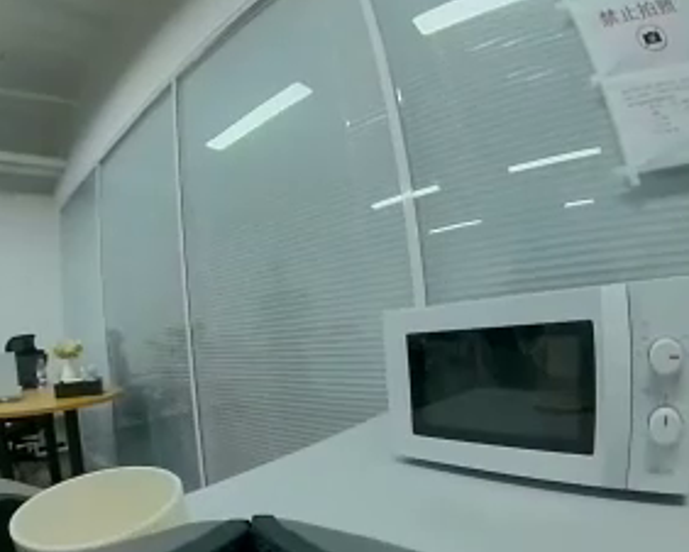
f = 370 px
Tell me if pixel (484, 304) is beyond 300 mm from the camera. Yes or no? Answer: yes
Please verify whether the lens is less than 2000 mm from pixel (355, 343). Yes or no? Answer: yes
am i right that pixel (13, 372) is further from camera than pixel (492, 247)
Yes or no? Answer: yes
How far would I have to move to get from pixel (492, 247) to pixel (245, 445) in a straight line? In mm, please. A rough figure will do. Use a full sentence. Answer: The 3D distance between pixel (492, 247) and pixel (245, 445) comes to 1090 mm.
